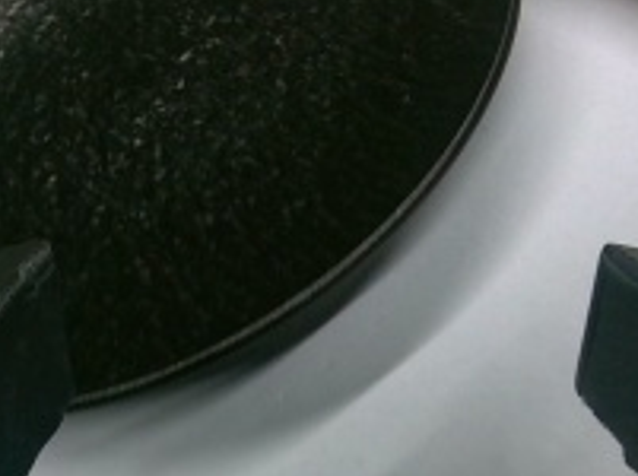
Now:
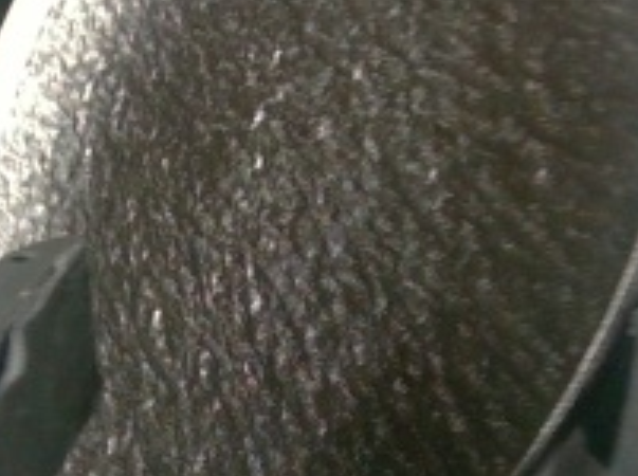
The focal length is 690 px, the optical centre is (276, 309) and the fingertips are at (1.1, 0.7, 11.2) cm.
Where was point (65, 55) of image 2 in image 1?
out of view
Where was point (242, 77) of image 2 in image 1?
[176, 28]
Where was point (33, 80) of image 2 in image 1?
out of view
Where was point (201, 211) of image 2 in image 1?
[117, 110]
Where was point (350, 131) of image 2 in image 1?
[265, 73]
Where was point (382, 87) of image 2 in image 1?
[295, 50]
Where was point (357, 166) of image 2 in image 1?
[266, 94]
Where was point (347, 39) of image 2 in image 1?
[273, 20]
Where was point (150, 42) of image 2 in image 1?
out of view
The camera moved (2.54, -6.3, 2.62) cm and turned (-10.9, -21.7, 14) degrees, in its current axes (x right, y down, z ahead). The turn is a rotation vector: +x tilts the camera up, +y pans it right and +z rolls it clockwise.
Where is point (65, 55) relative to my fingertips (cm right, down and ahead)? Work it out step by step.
Same point in image 1: out of view, so can't triangulate
Depth by eye: about 21.7 cm
Right of the camera = (x - centre x) * depth / focal length = (65 - 276) * 21.7 / 690 = -6.6 cm
Down from the camera = (y - centre y) * depth / focal length = (55 - 309) * 21.7 / 690 = -8.0 cm
Offset = (right, down, depth) - fingertips = (-6.6, -8.0, 21.7) - (1.1, 0.7, 11.2) = (-7.7, -8.7, 10.5) cm
Would the fingertips close on that exact spot? no
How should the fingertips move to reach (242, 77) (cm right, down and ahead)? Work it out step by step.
Same point in image 1: (176, 28)
Lens distortion: small
Corrected for the turn = (176, 28) rotated by (10.9, 21.7, -14) degrees = (352, -135)
Shift in y = -135 - 77 = -212 px
Pixels from centre = -135 - 309 = -444 px
Depth = (focal length * move down - pixels from centre * move ahead) / shift = (690 * (-6.3) - (-444) * 2.62) / (-212) = (-4347 - (-1163.28)) / (-212) = -3183.72 / (-212) = 15.0 cm
Right of the camera = (x - centre x) * depth / focal length = (242 - 276) * 15.0 / 690 = -0.7 cm
Down from the camera = (y - centre y) * depth / focal length = (77 - 309) * 15.0 / 690 = -5.0 cm
Offset = (right, down, depth) - fingertips = (-0.7, -5.0, 15.0) - (1.1, 0.7, 11.2) = (-1.8, -5.7, 3.8) cm
Would the fingertips close on that exact spot? no
